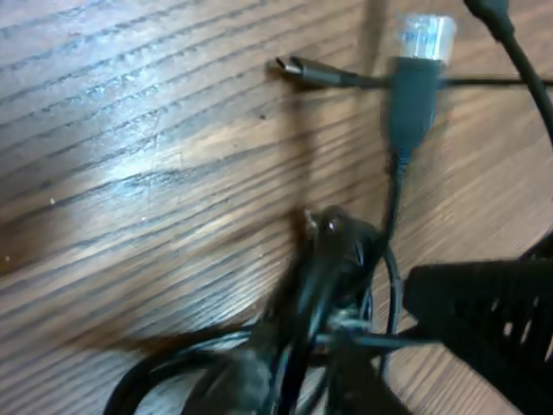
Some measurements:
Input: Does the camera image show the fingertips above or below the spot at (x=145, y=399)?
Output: above
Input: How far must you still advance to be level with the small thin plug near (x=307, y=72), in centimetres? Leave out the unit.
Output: 9.1
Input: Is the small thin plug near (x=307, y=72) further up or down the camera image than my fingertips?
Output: up
